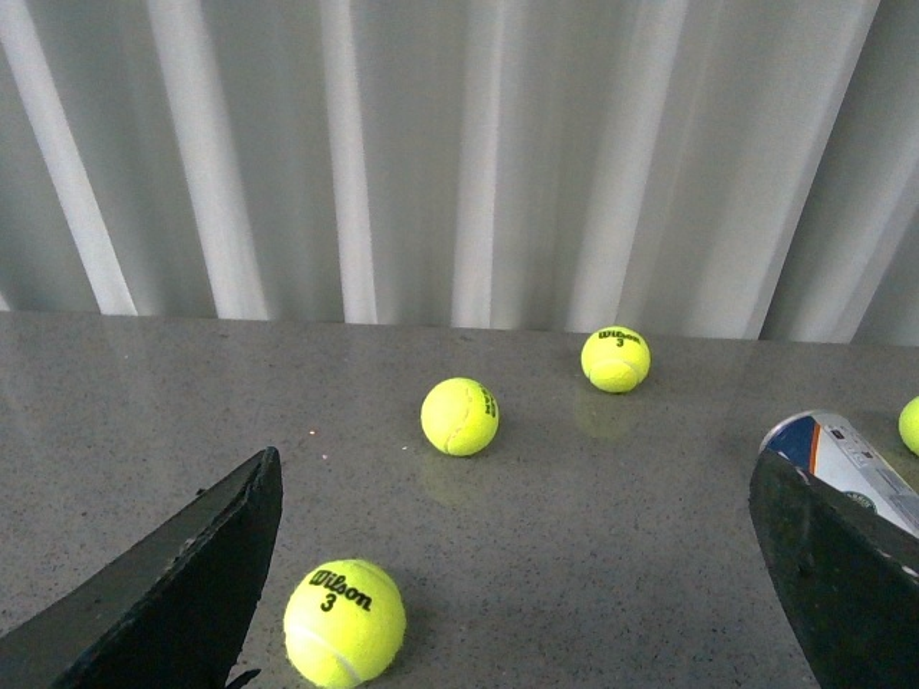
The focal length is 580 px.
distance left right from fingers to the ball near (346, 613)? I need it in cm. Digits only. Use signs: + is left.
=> 6.9
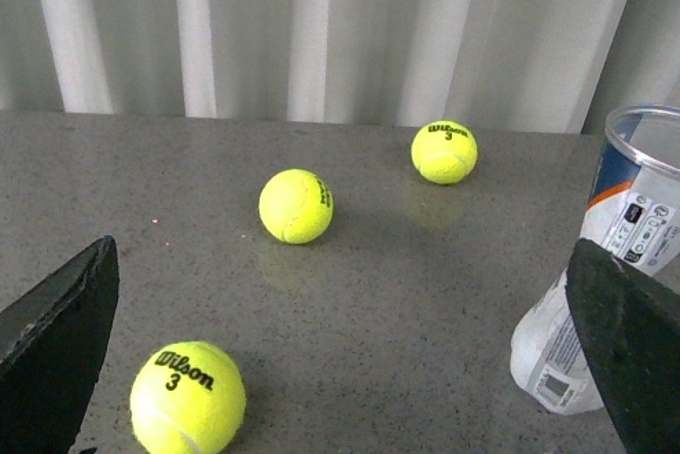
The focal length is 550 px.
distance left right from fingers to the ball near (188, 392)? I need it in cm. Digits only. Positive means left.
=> 6.5
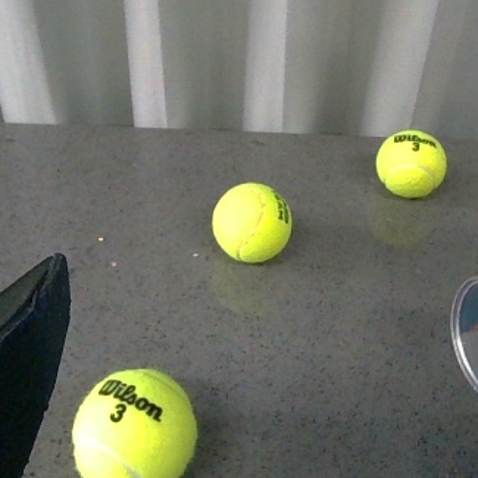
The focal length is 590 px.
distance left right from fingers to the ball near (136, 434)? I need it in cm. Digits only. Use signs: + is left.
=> 6.9
